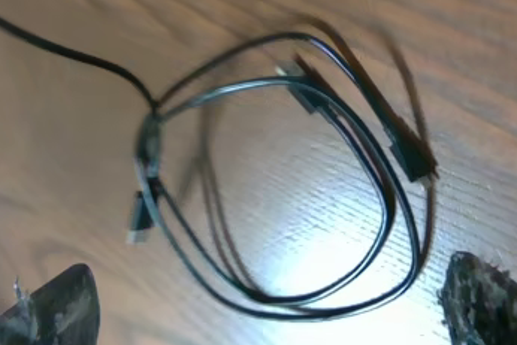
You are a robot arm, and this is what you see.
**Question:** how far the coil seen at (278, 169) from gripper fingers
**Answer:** Something like 0.195m.

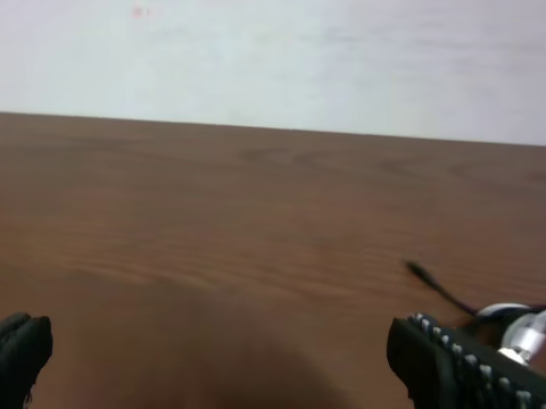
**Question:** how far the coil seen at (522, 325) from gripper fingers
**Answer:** Something like 0.292m.

